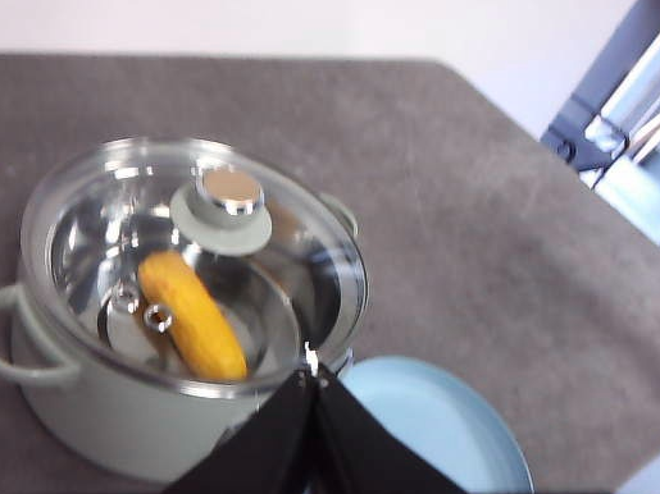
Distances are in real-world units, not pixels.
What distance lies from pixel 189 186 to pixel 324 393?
298 mm

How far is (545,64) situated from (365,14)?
2.142 ft

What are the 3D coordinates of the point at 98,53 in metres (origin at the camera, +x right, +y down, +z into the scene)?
(-0.316, -0.264, 0.796)

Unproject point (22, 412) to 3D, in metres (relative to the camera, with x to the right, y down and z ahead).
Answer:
(-0.228, 0.123, 0.424)

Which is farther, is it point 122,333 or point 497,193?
point 497,193

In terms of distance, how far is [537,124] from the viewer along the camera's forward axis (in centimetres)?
168.4

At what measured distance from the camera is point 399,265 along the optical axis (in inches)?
27.34

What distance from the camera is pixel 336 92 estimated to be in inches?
37.43

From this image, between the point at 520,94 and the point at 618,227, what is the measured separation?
66.9 centimetres

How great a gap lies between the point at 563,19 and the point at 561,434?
3.596 ft

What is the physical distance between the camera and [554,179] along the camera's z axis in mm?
992

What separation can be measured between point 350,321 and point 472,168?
571 millimetres

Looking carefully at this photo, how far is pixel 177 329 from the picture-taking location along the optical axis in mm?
430

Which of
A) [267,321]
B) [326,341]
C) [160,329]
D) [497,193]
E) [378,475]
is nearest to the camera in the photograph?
[378,475]

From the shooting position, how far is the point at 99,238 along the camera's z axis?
0.449 meters

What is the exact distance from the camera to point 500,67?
137.1cm

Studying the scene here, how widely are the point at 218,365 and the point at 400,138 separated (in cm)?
59.0

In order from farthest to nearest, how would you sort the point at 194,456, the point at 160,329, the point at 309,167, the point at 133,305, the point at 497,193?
the point at 497,193 > the point at 309,167 > the point at 133,305 > the point at 160,329 > the point at 194,456

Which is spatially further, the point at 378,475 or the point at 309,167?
the point at 309,167

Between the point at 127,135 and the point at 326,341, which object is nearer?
the point at 326,341

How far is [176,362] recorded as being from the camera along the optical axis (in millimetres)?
440

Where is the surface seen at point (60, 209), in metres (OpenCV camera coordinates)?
(-0.186, -0.026, 0.400)

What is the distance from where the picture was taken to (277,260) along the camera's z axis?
0.498 metres
